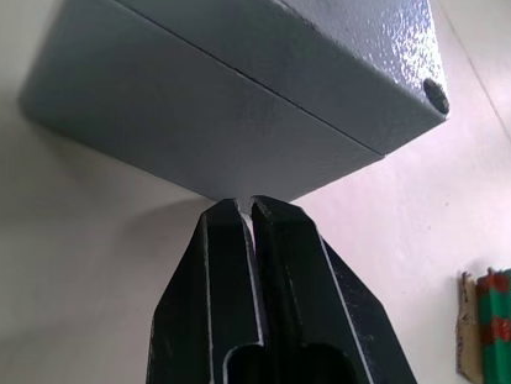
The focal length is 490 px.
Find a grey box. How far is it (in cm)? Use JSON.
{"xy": [241, 47], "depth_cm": 7.8}
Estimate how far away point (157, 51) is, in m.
0.079
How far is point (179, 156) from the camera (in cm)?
10.6
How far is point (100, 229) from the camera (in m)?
0.098
